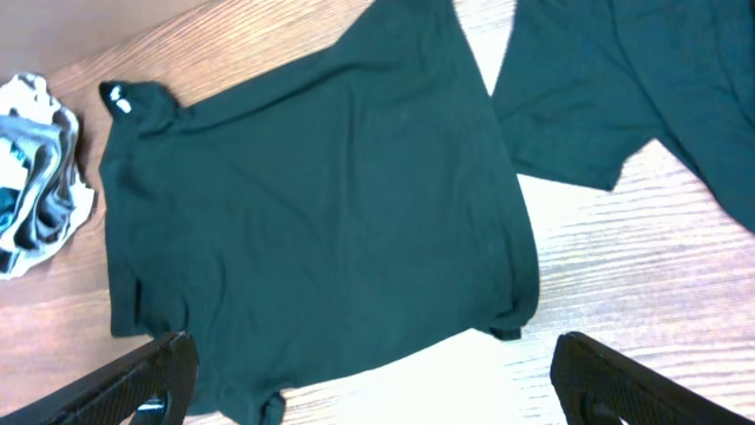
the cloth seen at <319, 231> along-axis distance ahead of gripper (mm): 357
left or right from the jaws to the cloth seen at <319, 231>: left
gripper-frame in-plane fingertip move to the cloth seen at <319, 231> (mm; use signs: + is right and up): [-72, -154]
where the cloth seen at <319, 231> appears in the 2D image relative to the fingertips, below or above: above
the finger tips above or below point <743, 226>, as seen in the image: below
